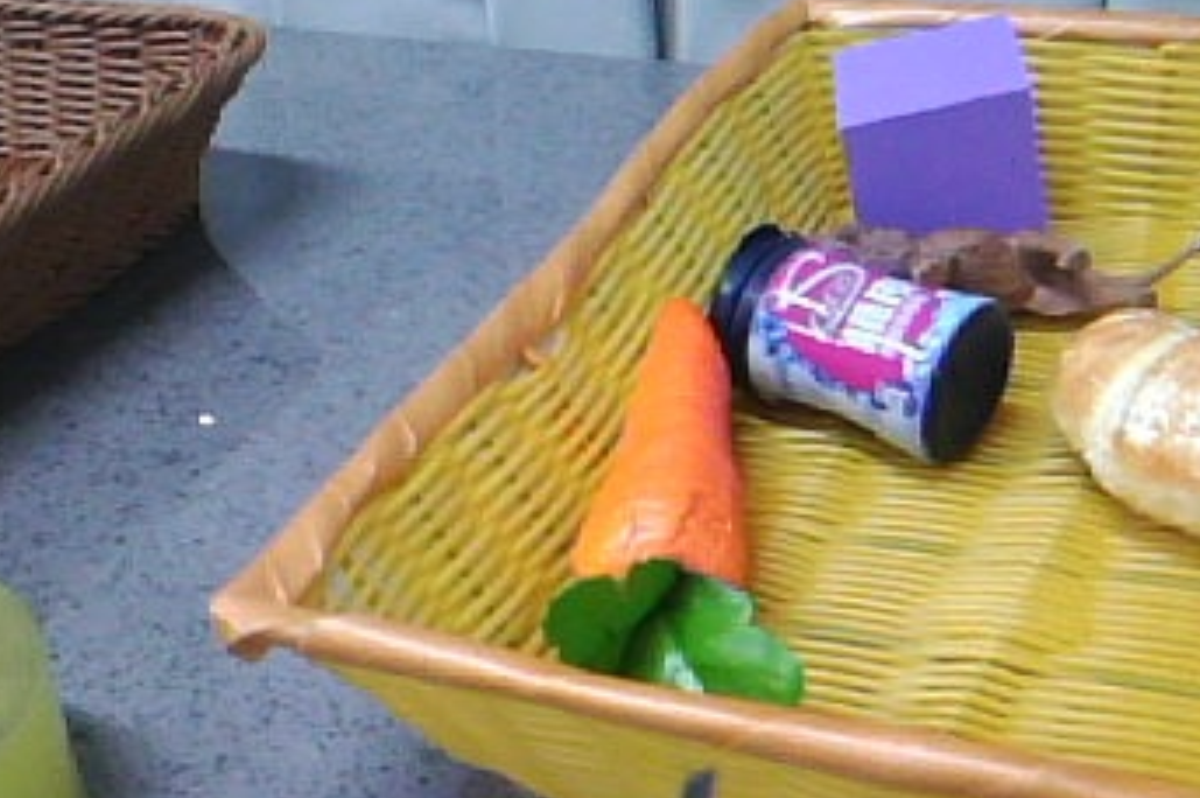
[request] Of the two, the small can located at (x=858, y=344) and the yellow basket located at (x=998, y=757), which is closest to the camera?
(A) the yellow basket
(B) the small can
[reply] (A) the yellow basket
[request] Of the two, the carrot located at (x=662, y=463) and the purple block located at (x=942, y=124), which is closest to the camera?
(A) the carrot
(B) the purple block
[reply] (A) the carrot
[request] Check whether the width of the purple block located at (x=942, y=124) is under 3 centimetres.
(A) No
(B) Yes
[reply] (A) No
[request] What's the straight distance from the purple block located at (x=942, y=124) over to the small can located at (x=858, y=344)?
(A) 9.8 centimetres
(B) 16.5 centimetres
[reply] (A) 9.8 centimetres
